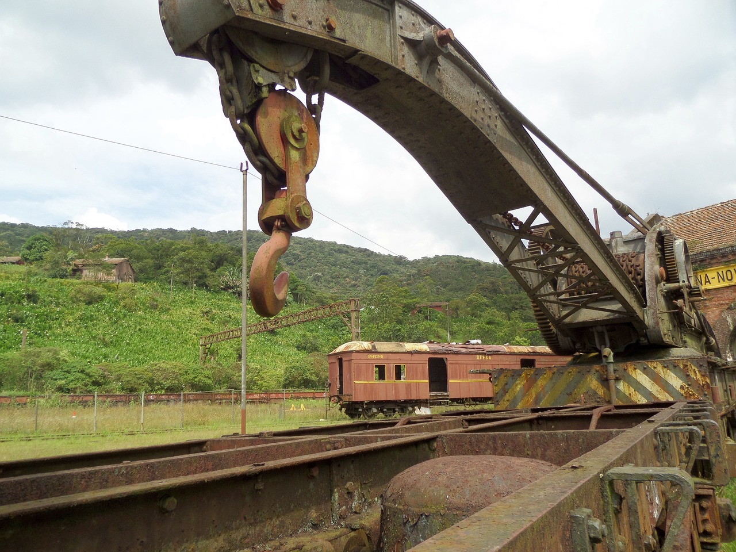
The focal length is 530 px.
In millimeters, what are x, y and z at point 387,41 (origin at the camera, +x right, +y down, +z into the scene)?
(137, -1669, 3803)

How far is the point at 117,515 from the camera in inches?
68.8

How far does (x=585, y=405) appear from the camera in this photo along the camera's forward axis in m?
5.20

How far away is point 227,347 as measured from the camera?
49219mm

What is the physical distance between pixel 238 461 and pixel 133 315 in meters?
53.4

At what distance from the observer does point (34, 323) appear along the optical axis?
44062 millimetres

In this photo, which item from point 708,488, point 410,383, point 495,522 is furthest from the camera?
point 410,383

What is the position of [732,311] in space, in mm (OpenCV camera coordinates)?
(10407, 1010, 15250)

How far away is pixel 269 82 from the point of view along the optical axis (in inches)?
118

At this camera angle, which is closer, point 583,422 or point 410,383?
point 583,422

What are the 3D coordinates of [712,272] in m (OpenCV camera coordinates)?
(9.91, -0.09, 15.35)

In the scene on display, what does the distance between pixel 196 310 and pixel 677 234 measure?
1973 inches

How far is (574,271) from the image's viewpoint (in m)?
7.05

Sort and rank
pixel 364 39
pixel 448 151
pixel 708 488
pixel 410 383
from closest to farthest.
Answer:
pixel 708 488
pixel 364 39
pixel 448 151
pixel 410 383

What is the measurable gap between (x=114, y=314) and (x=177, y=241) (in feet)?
94.3

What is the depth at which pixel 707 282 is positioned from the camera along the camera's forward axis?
50.8 feet

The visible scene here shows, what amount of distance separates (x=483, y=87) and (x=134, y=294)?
5614cm

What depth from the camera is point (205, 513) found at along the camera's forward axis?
1.96 meters

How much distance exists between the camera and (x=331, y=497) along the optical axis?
2461 millimetres

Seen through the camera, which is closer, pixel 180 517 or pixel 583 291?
pixel 180 517

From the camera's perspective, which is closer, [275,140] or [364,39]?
[275,140]

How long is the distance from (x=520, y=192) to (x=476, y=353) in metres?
16.8

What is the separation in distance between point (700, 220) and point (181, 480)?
19.6 metres
